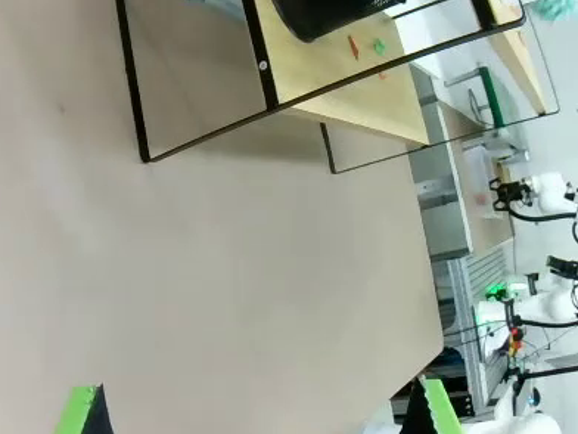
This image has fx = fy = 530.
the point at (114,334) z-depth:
425 mm
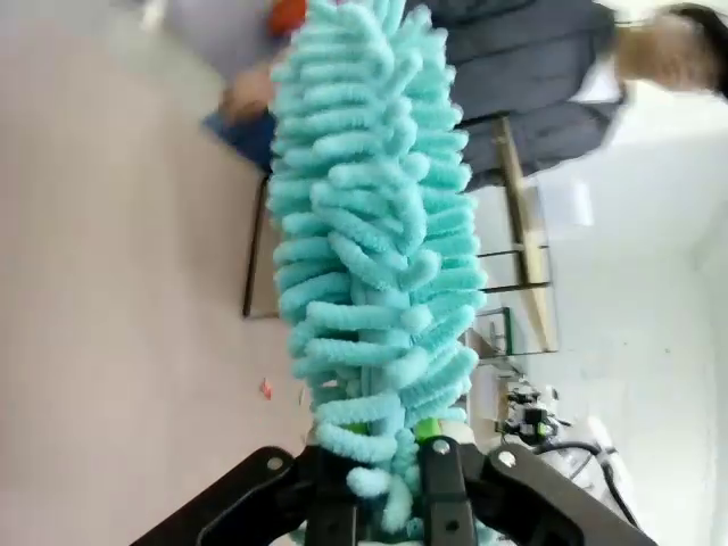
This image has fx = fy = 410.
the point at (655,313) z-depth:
3087 mm
